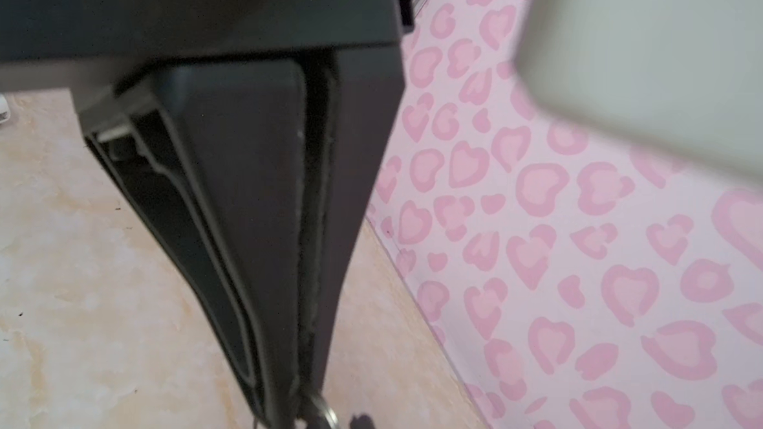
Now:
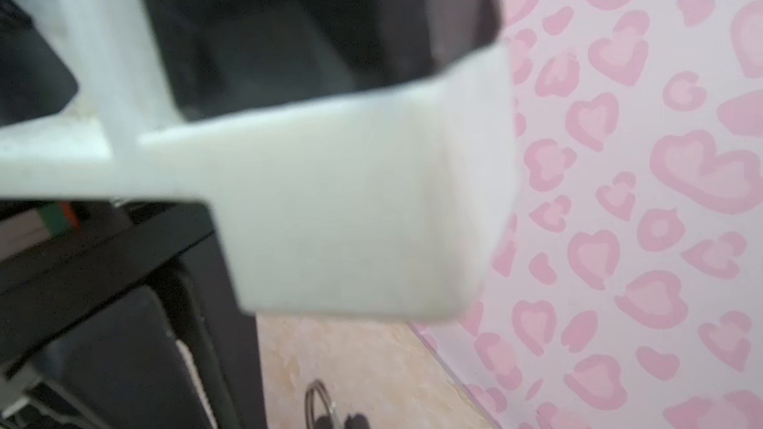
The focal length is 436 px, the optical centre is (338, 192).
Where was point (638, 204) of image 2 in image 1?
[689, 251]
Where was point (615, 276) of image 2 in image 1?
[647, 316]
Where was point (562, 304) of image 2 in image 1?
[584, 330]
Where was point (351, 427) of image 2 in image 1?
on the gripper
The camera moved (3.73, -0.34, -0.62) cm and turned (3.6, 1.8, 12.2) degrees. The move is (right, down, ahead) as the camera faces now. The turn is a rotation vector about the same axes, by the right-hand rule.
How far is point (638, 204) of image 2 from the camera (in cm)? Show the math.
Match in image 1: (689, 251)
Lens distortion: small
Without the rotation = (689, 251) rotated by (-3.6, -1.8, -12.2) degrees = (676, 204)
Shift in x = 676 - 638 = 38 px
Pixels from centre = 676 - 338 = 338 px
Depth = (focal length * move right - pixels from centre * move ahead) / shift = (436 * 3.73 - 338 * (-0.62)) / 38 = (1626.28 - (-209.56)) / 38 = 1835.84 / 38 = 48.3 cm
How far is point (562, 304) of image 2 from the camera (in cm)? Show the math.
Match in image 1: (584, 330)
Lens distortion: small, but non-square pixels can throw off triangulation
Depth by eye ≈ 53.7 cm
